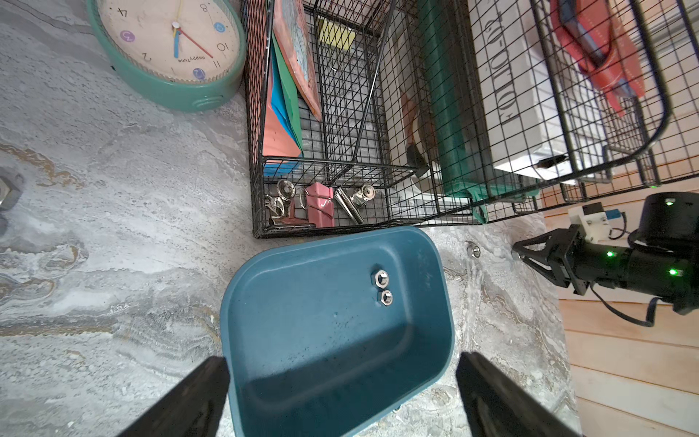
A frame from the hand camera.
How far the fingers are from the small silver nut located at (379, 276)?
Approx. 231 millimetres
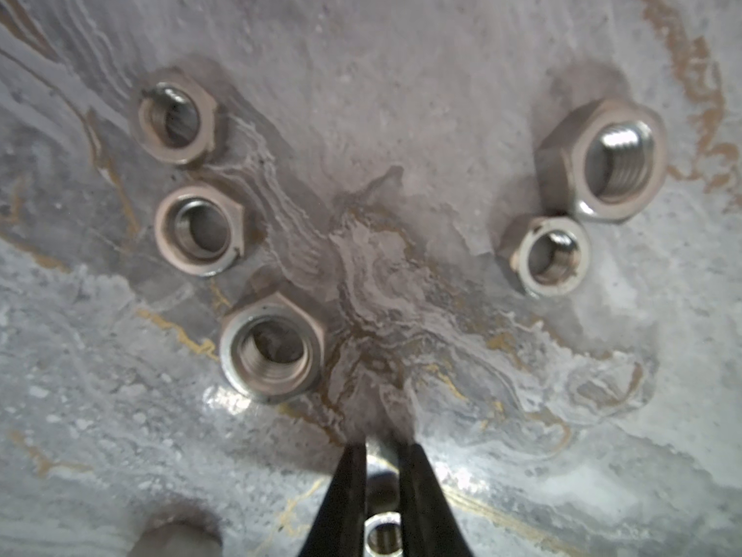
How far the fingers are from the shiny nut located at (173, 120)?
Approx. 96 millimetres
